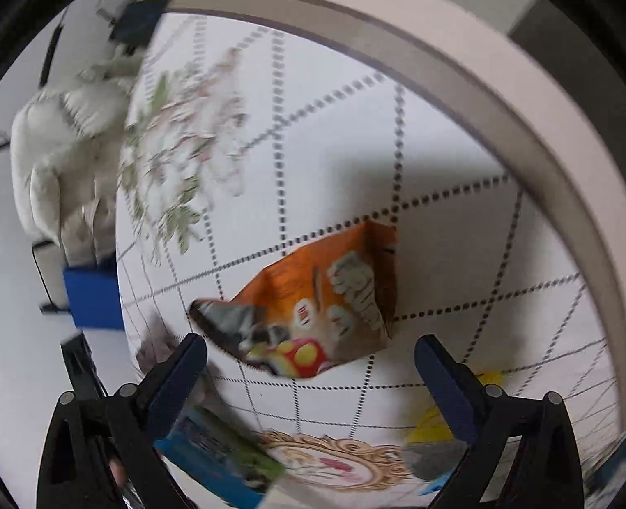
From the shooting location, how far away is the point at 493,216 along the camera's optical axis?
0.102 meters

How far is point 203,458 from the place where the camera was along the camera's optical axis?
0.785 ft

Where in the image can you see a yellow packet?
(435, 428)

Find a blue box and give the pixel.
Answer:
(92, 297)

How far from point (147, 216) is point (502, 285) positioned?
29.9cm

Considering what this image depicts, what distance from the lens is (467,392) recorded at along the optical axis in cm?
6.2

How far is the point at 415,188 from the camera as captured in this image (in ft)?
0.378

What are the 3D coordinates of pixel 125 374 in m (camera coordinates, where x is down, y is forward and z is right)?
(0.514, 0.773, -0.817)

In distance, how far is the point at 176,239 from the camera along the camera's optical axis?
0.206 m

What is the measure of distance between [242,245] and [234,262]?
0.063ft

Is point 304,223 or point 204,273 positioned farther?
point 204,273

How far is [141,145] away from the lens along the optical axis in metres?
0.181

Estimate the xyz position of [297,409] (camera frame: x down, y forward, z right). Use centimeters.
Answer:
(17.3, 24.3, -1.7)

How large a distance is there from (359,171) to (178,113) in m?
0.147

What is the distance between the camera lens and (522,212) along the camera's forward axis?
9.4 cm

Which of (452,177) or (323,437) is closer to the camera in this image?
(452,177)

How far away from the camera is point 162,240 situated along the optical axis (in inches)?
8.57

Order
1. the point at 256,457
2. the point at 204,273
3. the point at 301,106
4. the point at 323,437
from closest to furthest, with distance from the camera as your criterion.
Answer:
the point at 301,106 < the point at 204,273 < the point at 323,437 < the point at 256,457

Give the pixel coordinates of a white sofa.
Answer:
(65, 149)

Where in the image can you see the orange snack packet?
[311, 305]

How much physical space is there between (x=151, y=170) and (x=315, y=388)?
0.253 meters
